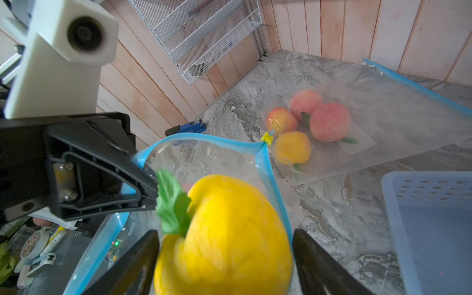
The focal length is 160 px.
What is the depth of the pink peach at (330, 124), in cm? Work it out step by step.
Actual span ≈ 7.6 cm
Edges: (330, 103), (330, 141)
Apparent span = 141 − 103 = 38 px
Depth = focal length × actual span ÷ apparent span = 160 × 7.6 ÷ 38 = 32.0 cm
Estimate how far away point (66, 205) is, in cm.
11.1
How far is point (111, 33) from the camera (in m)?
0.102
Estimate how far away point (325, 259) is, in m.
0.071
